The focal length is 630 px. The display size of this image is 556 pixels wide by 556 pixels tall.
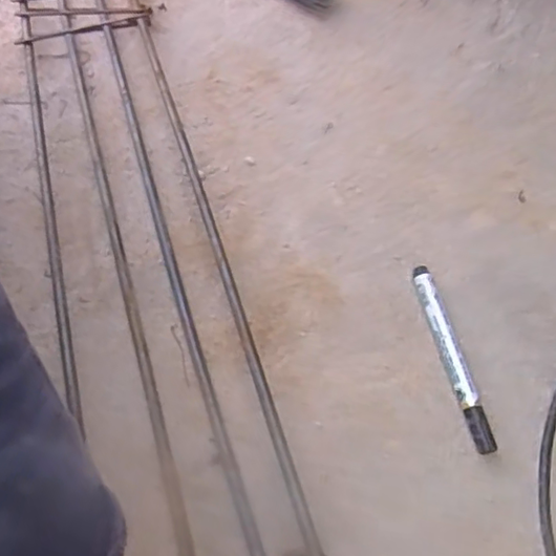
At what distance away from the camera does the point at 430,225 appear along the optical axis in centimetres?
58.2

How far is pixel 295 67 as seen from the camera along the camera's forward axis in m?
0.662

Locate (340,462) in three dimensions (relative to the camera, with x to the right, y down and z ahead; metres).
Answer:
(0.042, 0.128, 0.492)

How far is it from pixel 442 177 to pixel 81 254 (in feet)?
1.119

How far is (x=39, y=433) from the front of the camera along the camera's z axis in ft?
0.917

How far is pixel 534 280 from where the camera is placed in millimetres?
566

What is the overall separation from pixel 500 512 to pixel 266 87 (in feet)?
1.391

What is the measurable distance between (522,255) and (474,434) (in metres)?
0.169

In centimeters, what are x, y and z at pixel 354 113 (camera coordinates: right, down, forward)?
(7.6, -16.9, 63.6)

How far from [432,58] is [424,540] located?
0.463 meters

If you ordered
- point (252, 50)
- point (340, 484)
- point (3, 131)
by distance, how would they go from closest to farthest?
1. point (340, 484)
2. point (3, 131)
3. point (252, 50)

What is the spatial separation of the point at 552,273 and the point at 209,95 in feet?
1.176

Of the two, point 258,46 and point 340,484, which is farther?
point 258,46

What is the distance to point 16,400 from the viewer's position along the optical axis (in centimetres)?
27.2

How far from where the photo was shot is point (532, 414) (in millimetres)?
515

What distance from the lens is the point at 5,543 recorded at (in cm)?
26.4

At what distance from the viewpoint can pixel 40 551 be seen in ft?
0.885

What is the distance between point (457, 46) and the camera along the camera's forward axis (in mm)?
683

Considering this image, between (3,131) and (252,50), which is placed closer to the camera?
(3,131)

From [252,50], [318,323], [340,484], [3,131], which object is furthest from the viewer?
[252,50]

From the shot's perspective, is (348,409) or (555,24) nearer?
(348,409)

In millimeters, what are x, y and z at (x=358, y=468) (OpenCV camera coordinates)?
(54, 132, 492)

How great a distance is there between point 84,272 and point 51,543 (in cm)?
30.2
